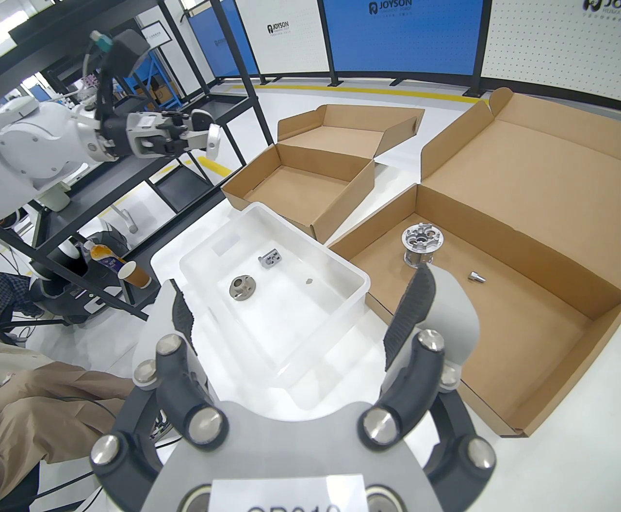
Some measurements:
Between the paper cup located at (x=131, y=274) and the spot at pixel (x=480, y=293), the one more in the foreground is the spot at pixel (x=480, y=293).
Along the camera's viewing axis, the spot at pixel (x=522, y=228) is 306 millimetres out.
The camera's distance to the spot at pixel (x=275, y=226) comes out to 470 millimetres.
Looking through the camera, the spot at pixel (x=325, y=180) is about 601 millimetres away.
The spot at pixel (x=500, y=356) lies at roughly 282 millimetres from the camera.
In terms of distance to the camera, between the spot at pixel (x=545, y=304) and the spot at pixel (x=318, y=31) the larger belongs to the spot at pixel (x=318, y=31).
